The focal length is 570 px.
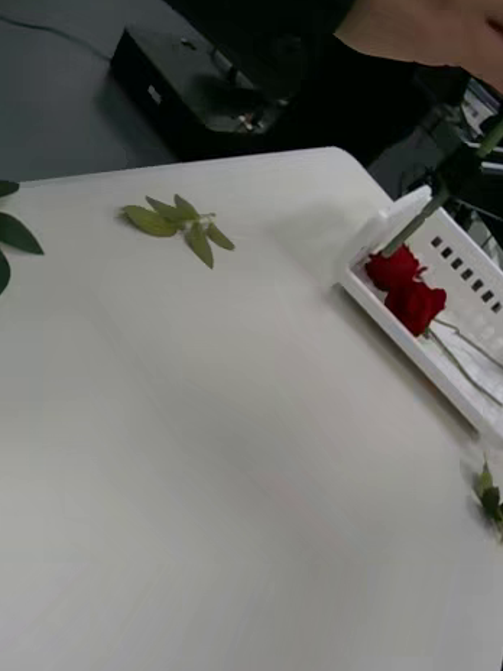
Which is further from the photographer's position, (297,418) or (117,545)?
(297,418)

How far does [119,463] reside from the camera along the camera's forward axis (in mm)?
452

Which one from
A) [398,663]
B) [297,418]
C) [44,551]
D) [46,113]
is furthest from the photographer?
[46,113]

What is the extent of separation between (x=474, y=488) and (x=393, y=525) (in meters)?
0.191

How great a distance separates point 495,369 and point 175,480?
0.671 meters

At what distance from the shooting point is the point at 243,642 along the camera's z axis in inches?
16.36

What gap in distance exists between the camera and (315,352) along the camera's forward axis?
70.6 cm

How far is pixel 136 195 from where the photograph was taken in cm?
69.1

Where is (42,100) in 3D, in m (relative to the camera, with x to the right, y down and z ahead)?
(-0.745, -0.836, 2.067)

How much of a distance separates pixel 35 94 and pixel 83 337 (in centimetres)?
188.2

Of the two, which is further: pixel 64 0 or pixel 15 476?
pixel 64 0

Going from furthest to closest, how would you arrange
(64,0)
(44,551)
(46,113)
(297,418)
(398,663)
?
(64,0), (46,113), (297,418), (398,663), (44,551)

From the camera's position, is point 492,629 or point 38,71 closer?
point 492,629

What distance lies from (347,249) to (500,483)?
15.33 inches

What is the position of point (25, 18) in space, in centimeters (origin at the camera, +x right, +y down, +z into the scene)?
(-91.0, -127.6, 234.9)

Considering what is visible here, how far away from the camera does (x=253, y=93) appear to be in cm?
266.2

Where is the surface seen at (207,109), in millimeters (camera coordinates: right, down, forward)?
(-174, -892, 2300)

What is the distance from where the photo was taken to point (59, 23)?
2.476 metres

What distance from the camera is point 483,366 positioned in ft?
3.039

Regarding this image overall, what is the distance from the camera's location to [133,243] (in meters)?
0.633

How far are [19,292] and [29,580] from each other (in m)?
0.251

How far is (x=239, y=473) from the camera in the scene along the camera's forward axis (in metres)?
0.517
